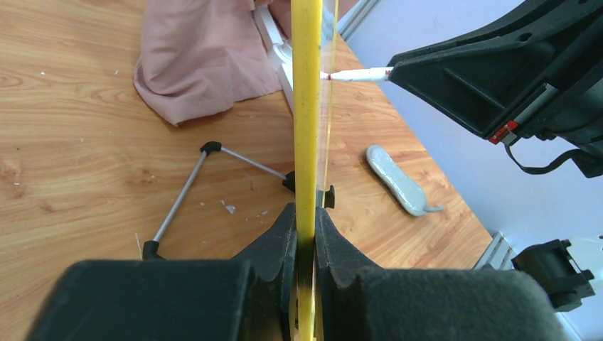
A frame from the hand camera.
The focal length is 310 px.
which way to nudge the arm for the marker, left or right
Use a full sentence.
For alignment with the marker, the direction of travel is right.

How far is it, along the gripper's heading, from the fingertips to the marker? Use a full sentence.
Along where the gripper points, the separation between its tips and the marker is 0.112 m.

